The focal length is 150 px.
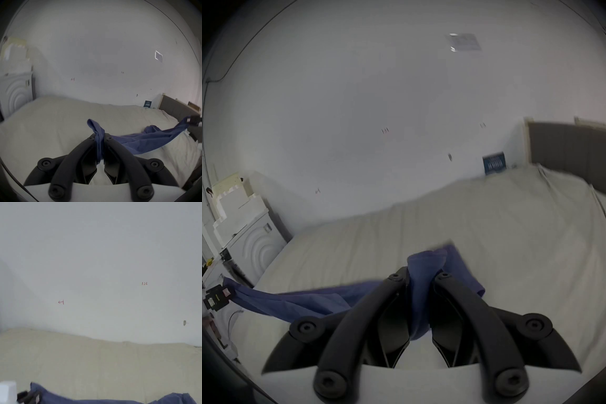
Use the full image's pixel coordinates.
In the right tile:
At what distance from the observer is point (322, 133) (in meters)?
0.861

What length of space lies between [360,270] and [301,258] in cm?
50.7

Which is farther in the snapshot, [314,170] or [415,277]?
[314,170]

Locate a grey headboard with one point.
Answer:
(605, 170)

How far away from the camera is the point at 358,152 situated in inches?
35.88

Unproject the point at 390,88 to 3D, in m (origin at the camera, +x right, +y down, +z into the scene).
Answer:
(-0.099, -0.683, 0.739)

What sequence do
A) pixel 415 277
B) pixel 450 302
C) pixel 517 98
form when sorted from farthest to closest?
pixel 517 98 > pixel 415 277 > pixel 450 302

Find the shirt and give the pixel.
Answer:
[300,301]

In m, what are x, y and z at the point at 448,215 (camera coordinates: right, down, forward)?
(0.189, 0.059, 0.625)

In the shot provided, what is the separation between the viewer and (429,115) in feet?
2.625

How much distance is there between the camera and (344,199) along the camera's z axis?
1.050 metres

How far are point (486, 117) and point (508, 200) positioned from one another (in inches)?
23.52

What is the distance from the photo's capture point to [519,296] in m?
0.220

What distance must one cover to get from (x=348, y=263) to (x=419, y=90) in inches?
38.78

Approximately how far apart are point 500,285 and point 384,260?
38.6cm

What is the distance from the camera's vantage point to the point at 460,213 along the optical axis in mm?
606

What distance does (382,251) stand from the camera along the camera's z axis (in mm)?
566

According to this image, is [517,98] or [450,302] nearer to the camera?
[450,302]

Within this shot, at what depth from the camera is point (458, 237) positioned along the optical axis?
0.478 metres
